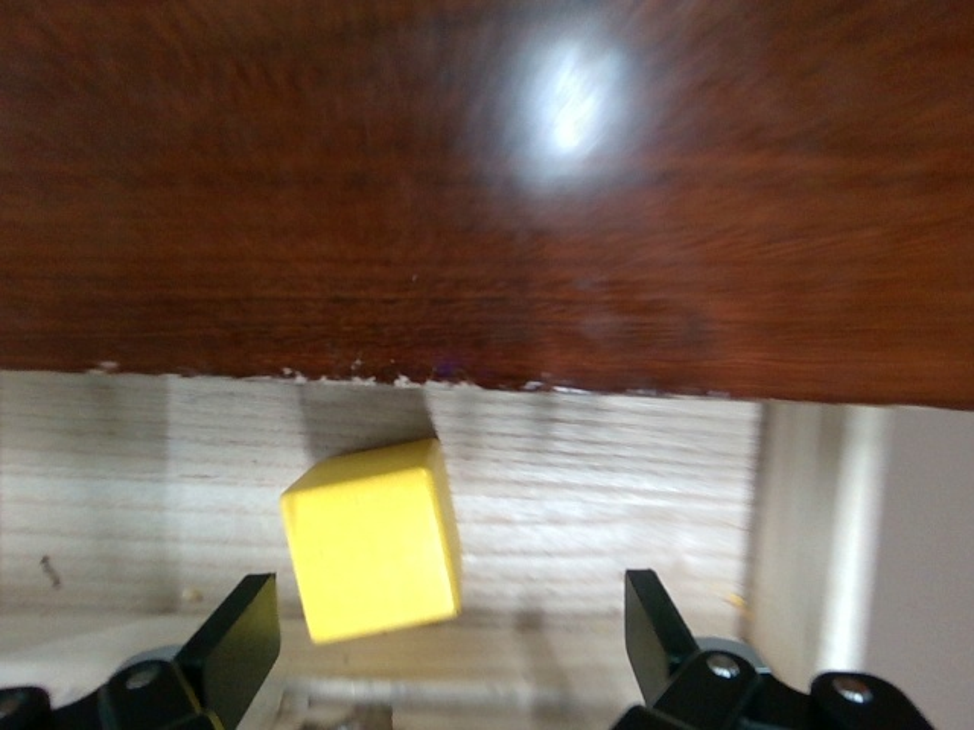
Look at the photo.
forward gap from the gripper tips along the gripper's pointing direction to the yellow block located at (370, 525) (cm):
1.7
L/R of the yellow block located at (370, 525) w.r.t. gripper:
left
